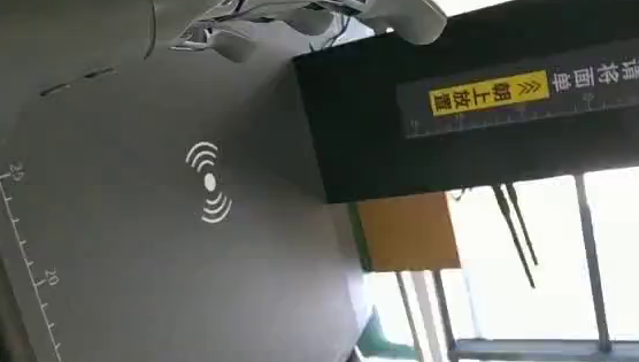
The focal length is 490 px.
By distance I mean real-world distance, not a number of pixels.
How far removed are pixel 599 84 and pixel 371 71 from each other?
7.32 inches

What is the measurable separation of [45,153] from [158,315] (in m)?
0.109

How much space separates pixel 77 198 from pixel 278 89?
244 millimetres

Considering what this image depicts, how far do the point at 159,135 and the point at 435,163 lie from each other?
0.818 feet

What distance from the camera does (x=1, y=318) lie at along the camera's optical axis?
200 millimetres

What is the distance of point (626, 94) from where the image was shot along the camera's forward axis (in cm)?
37.0

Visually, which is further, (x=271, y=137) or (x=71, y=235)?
(x=271, y=137)

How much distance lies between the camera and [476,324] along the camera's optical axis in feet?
11.275

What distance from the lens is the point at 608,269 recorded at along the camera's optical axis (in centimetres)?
290.0

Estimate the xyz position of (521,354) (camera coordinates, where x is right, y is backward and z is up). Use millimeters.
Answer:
(1323, -3281, -1136)

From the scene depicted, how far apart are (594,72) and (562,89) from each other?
25 millimetres

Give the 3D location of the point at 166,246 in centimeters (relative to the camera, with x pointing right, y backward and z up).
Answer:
(-9.0, -29.3, -3.8)

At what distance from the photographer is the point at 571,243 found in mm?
2977

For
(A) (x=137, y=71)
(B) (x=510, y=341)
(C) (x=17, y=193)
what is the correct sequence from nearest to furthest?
(C) (x=17, y=193), (A) (x=137, y=71), (B) (x=510, y=341)

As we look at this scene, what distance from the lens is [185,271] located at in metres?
0.306

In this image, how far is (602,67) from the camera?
0.371 meters

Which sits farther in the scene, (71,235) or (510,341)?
(510,341)

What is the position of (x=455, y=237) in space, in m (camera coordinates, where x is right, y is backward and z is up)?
(0.170, -0.621, -0.070)

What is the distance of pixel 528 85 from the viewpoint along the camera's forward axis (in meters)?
0.396

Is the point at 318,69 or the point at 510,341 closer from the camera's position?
the point at 318,69

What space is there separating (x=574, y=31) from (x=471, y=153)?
0.412ft

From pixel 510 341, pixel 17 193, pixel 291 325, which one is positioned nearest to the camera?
pixel 17 193

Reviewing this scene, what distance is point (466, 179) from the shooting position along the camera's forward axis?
1.437ft
